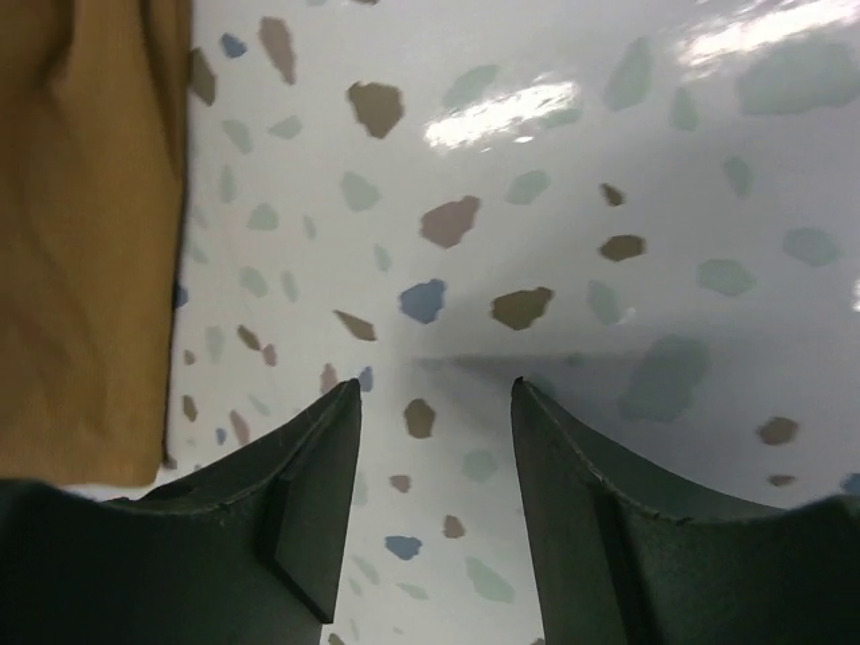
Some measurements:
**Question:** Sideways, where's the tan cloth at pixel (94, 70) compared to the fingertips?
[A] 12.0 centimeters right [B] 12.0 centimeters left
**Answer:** [B] 12.0 centimeters left

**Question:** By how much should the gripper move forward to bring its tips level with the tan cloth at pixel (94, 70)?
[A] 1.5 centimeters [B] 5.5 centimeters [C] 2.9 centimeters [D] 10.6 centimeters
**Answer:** [D] 10.6 centimeters

